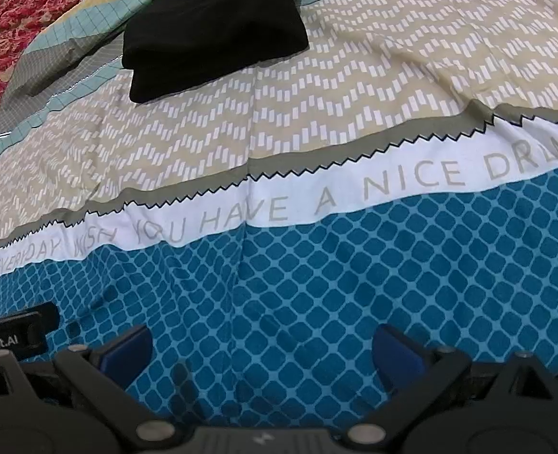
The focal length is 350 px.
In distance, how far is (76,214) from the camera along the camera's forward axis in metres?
0.296

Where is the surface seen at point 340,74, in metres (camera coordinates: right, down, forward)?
(0.052, -0.127, 0.277)

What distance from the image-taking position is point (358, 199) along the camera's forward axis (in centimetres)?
19.9

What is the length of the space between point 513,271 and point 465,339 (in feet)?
0.140

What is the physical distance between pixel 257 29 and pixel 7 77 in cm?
78.7

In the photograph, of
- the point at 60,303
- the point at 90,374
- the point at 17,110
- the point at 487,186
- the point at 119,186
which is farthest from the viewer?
the point at 17,110

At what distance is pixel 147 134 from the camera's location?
0.330 m

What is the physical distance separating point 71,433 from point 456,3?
1.332 ft

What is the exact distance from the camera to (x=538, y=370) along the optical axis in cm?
6.7

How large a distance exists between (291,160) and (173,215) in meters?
0.095

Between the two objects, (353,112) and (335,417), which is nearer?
(335,417)

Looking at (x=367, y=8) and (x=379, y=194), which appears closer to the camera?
(x=379, y=194)

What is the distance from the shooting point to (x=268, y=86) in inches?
12.02

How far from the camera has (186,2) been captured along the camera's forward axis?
0.338m

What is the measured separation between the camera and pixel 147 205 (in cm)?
27.0

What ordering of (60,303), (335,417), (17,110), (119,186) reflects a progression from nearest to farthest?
(335,417) < (60,303) < (119,186) < (17,110)

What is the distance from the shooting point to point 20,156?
484mm

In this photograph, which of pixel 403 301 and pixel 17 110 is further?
pixel 17 110

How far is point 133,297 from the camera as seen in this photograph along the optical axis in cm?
22.2

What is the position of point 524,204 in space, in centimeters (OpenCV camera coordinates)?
(13.1, -1.3, 15.7)

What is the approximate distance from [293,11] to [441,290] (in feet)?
0.950

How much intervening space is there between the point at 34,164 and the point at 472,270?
52.2 cm

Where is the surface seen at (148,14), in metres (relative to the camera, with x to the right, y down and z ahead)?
(-0.148, -0.250, 0.342)
